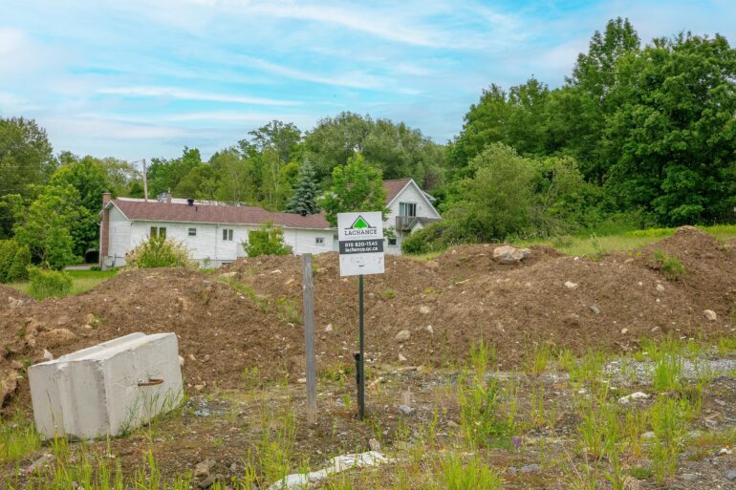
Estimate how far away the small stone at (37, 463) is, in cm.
517.2
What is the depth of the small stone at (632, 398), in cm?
693.0
